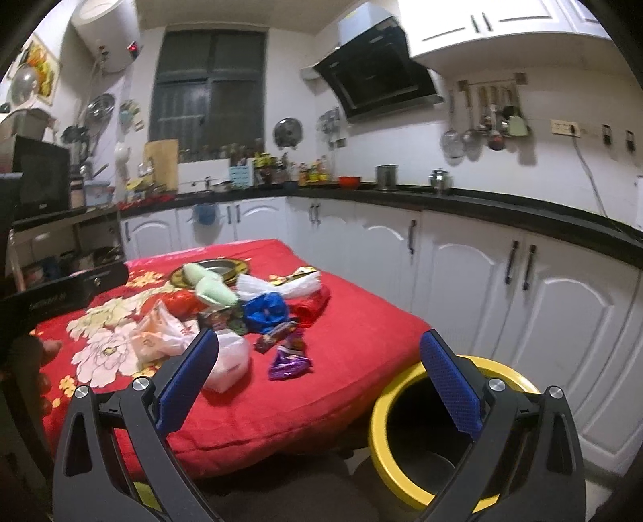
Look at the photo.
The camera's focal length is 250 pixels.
Q: Calculate the distance from the spot at (327, 184) to the spot at (223, 179). Use m. No need to be exact. Return JSON.
A: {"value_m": 1.1}
Q: Check which of the spot at (176, 373) and the spot at (355, 422) is farther from the camera. Return JSON.
A: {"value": "spot at (355, 422)"}
Q: the camera and the spot at (223, 179) less than 1 meter apart? Return JSON.
A: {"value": false}
Q: At what distance from the camera does the spot at (313, 475) appear in m? No need to be exact. Return JSON.
A: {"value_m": 0.2}
Q: How far do you reckon the spot at (313, 475) is from the spot at (139, 193) in m? No need to be exact. Return JSON.
A: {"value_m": 2.2}
